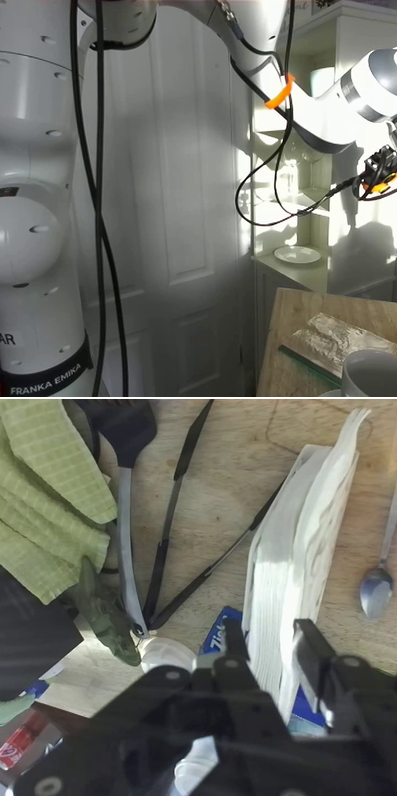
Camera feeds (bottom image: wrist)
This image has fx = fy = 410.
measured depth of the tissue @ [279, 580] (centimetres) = 19.2
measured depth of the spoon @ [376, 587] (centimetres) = 35.2
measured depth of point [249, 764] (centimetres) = 7.8
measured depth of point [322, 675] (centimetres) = 13.9
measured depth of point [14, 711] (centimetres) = 44.8
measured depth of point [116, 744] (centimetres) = 9.1
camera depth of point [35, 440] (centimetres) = 36.7
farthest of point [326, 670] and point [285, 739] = point [326, 670]
